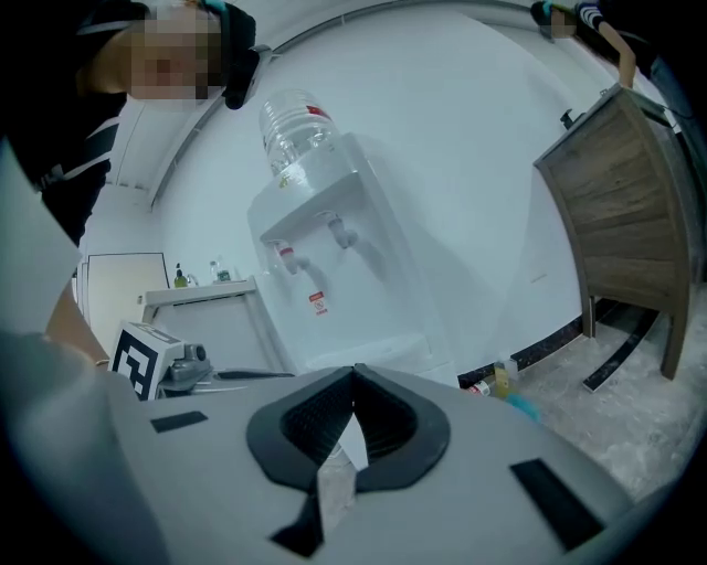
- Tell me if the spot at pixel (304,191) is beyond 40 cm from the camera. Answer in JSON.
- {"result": false}
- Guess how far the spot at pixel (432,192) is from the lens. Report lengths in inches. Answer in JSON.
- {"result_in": 19.3}
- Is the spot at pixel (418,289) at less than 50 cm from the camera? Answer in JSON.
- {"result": true}
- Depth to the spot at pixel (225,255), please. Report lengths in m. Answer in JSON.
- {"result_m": 0.838}
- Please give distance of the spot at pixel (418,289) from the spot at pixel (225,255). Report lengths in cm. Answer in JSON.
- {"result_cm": 105.6}
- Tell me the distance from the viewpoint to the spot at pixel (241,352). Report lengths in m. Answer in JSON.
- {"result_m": 0.643}
